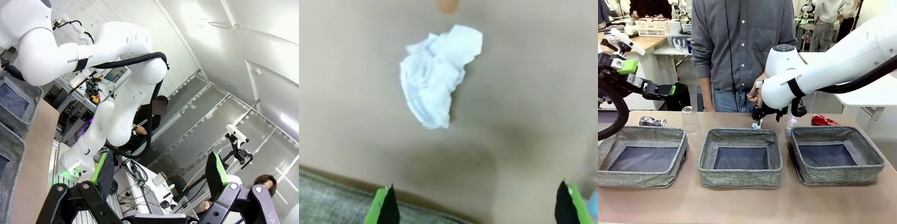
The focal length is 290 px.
Prompt: Report the depth value at the crumpled tissue near (435, 74). I need it in centimeters. No need to be exact. Number only.
Response: 18

Prompt: Is distance camera to the point at (539, 219) smaller than 10 centimetres? Answer yes or no.
Response: No

Prompt: Which sits closer to the camera, the point at (330, 215) or the point at (379, 129), in this frame?
Response: point at (330, 215)

Prompt: From the camera's viewpoint, is the point at (567, 5) closer in than the point at (311, 172)? Answer yes or no.
Response: Yes

Prompt: Depth reading at the point at (383, 45)? I need it in centimeters. No need to be exact. Number only.
Response: 21

Prompt: Estimate the camera's range to the point at (578, 177). I need it in centimeters. No need to be exact. Number only.
Response: 22

